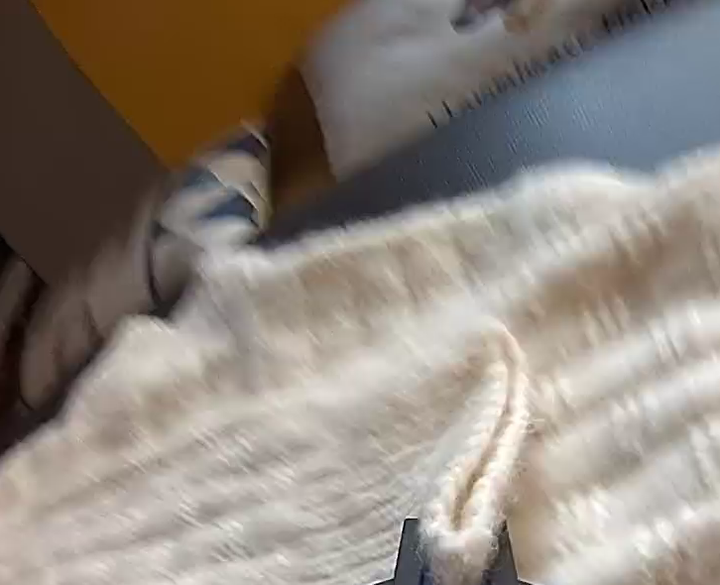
I need to know which is nearer the camera, the point at (2, 577) or the point at (584, 296). The point at (584, 296)
The point at (632, 296) is how far from the camera? 14.6 centimeters
Report the depth value at the point at (246, 209). 71.1 centimeters
Now find how far the point at (638, 245) is from the point at (568, 25). 42.3 centimeters
Say the depth of the point at (568, 25). 48.9 centimeters
From this vantage point, how far off is the point at (29, 141)? 87.4 centimeters
How far back from the lens is the point at (638, 245)? 15.1 centimeters
How far would I have to move to get from the point at (632, 296) to the point at (584, 296) in a straight line? 1.3 centimeters
